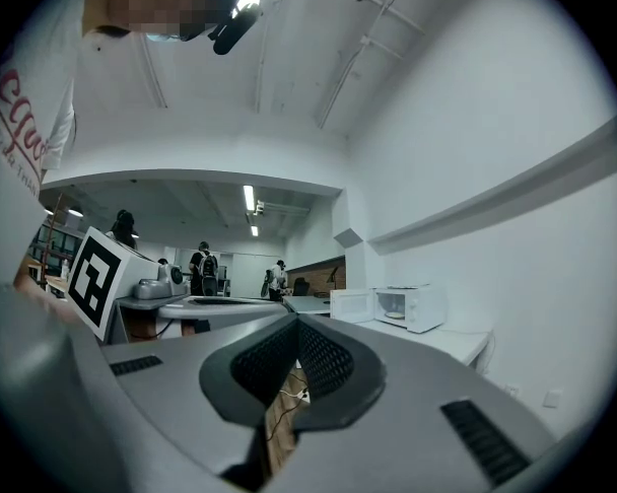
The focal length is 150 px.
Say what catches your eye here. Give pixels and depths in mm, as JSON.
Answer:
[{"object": "food", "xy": [395, 313], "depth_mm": 1012}]

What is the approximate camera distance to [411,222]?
1059 millimetres

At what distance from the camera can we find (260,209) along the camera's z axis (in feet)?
12.802

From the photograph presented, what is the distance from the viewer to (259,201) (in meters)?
3.689

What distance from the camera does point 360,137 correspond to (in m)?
1.722

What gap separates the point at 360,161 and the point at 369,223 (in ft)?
2.759

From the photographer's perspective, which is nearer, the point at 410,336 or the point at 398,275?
the point at 410,336

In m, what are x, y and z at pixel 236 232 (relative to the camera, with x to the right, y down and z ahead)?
(-3.010, -0.568, 6.047)

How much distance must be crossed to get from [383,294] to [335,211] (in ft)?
3.979

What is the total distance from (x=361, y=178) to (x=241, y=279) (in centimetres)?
573.9

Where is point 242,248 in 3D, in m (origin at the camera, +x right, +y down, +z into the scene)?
(-2.747, 0.073, 6.006)

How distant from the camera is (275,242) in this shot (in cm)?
643.7

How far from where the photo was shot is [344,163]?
1.919m

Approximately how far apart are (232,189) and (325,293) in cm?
368.5

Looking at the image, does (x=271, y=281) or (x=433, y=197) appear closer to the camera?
(x=433, y=197)

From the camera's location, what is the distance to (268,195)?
4049 mm

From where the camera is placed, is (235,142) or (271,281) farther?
(271,281)

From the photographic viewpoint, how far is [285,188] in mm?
1790
